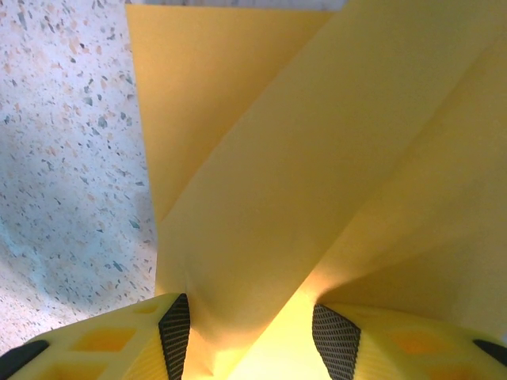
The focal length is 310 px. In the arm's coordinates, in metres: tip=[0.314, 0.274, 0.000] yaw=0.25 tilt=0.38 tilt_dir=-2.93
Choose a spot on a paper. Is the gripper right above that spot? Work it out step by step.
Paper: pixel (301, 174)
Going straight down, the gripper lands at: (259, 308)
Offset right in the picture ≈ 0.012 m
Offset up in the picture ≈ 0.047 m
Picture right, in the arm's axes = (cos(yaw), sin(yaw)) = (cos(0.25), sin(0.25)) = (0.969, 0.247)
Picture up, in the arm's axes = (-sin(yaw), cos(yaw)) = (-0.247, 0.969)
Move = offset right × picture right + offset up × picture up = 0.012 × (0.969, 0.247) + 0.047 × (-0.247, 0.969) = (0.000, 0.049) m
Goal = tip + move = (0.314, 0.274) + (0.000, 0.049) = (0.314, 0.323) m
Length of the move = √(0.000² + 0.049²) = 0.049 m
Lined up (within 0.02 m)? 0.049 ≥ 0.02, so no
